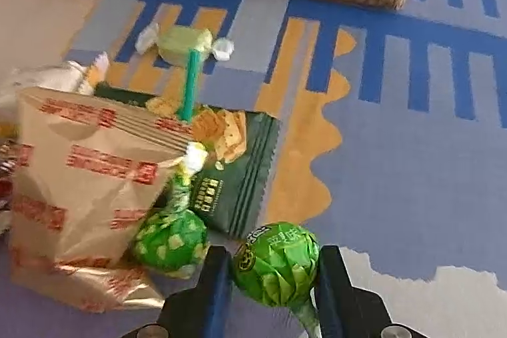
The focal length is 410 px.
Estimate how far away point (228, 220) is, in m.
0.148
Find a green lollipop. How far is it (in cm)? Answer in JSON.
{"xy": [275, 265], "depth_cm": 10.1}
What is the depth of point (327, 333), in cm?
9.3
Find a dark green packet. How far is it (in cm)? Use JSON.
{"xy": [227, 199], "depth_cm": 15.0}
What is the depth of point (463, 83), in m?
0.180
